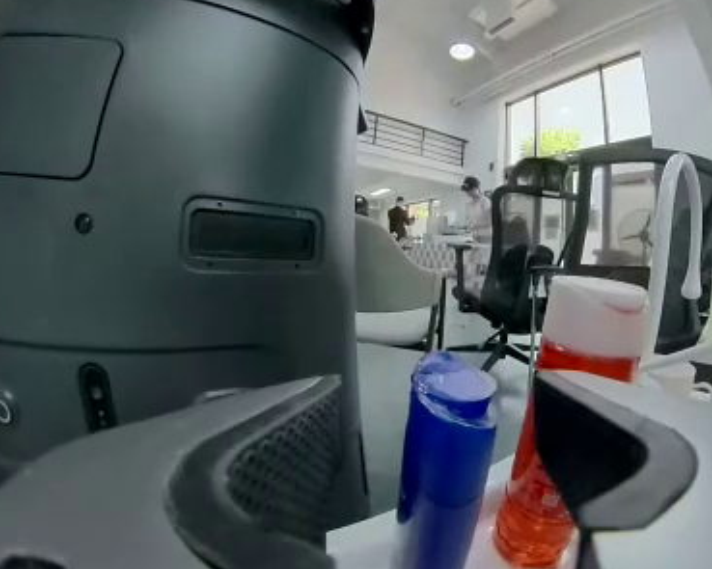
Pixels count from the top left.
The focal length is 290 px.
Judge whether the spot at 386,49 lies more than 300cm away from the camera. yes
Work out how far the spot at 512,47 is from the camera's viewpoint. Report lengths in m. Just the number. 3.939
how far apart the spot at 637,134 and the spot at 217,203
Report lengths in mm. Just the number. 5459
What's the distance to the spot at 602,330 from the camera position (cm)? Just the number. 10.8
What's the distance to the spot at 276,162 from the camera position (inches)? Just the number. 10.4
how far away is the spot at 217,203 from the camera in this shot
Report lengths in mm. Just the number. 243
